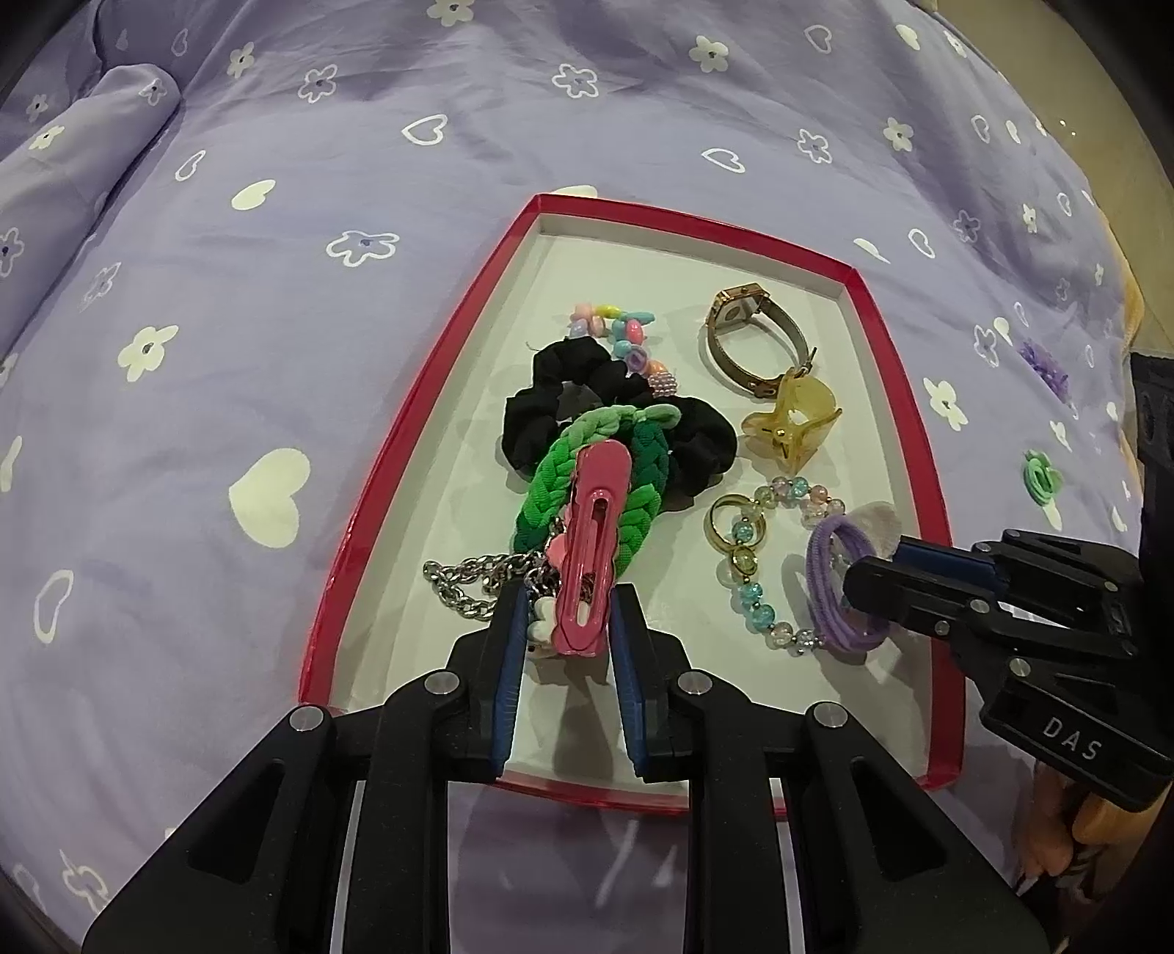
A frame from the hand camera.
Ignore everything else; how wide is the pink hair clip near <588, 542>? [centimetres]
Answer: 1.4 centimetres
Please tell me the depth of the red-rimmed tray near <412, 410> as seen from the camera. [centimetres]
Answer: 15.3 centimetres
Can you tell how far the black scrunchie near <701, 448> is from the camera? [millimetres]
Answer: 155 millimetres
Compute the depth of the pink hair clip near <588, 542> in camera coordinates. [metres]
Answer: 0.120 metres
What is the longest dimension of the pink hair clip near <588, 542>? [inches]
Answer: 2.3 inches
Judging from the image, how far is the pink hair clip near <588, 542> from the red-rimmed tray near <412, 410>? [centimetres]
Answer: 8.0 centimetres
